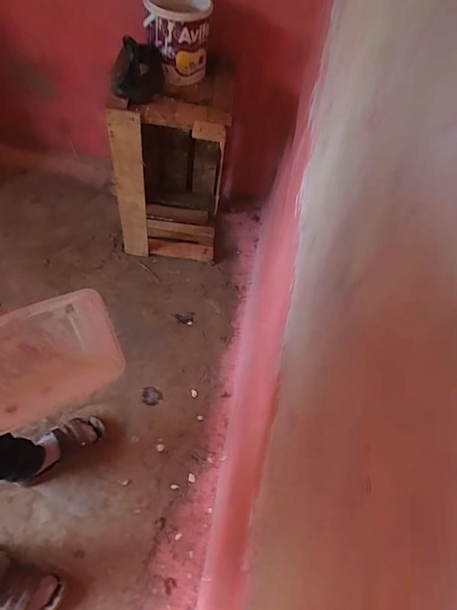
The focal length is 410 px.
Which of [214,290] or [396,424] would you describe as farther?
[214,290]

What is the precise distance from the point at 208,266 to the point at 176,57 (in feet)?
2.33

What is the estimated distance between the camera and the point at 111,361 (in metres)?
0.54

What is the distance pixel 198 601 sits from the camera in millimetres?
1024

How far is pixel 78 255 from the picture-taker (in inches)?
61.54

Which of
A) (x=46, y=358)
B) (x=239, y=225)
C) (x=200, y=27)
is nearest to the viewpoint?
(x=46, y=358)

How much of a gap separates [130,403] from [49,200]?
93.6cm

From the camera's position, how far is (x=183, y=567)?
3.484ft

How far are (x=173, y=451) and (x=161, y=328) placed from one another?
41.9cm

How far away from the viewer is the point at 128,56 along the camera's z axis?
44.12 inches

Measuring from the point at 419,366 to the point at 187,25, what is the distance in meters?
1.10

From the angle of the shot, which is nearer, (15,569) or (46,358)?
(46,358)

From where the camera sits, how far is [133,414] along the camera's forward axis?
49.85 inches

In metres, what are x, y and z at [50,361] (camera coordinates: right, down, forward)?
(-0.228, 0.072, 0.526)

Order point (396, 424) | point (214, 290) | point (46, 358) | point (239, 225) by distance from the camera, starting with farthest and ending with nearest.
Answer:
point (239, 225) > point (214, 290) > point (46, 358) > point (396, 424)

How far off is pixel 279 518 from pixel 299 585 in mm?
77

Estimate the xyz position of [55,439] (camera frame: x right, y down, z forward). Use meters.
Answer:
(-0.474, 0.368, 1.132)

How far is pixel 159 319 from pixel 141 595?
2.614 feet

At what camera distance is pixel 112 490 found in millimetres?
1151

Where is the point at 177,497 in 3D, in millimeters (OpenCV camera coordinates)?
(-142, 533, 1145)

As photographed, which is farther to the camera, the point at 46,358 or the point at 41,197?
the point at 41,197

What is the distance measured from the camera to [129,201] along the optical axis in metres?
1.37

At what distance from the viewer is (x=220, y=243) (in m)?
1.66
